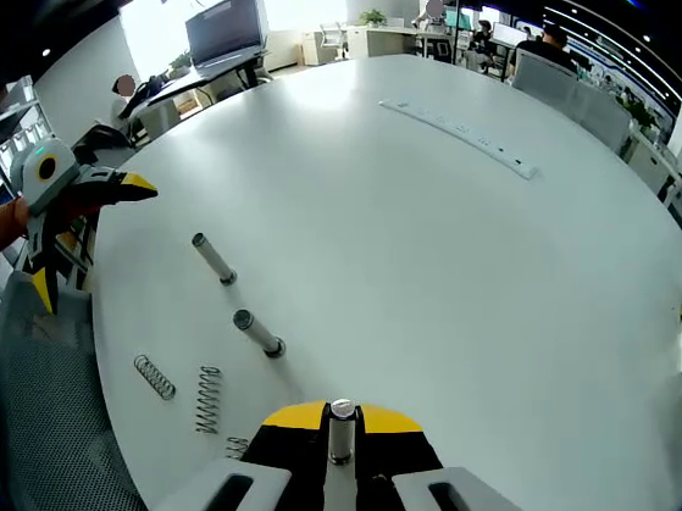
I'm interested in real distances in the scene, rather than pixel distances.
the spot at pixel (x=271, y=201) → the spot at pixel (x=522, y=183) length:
32 cm
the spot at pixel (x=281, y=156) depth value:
34 cm
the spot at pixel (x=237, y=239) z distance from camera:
25 cm
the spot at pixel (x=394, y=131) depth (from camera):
36 cm
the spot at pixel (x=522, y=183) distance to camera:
28 cm
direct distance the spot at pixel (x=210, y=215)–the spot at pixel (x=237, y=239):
7 cm
